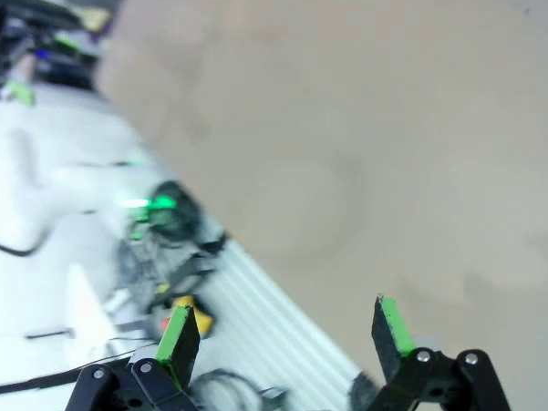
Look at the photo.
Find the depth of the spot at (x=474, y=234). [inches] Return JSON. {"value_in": 10.9}
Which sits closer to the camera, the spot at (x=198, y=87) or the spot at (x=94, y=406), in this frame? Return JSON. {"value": "spot at (x=94, y=406)"}
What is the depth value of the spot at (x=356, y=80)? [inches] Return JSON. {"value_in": 14.3}
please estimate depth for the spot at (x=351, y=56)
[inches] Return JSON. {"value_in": 14.4}
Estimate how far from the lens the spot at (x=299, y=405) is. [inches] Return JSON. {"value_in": 19.2}
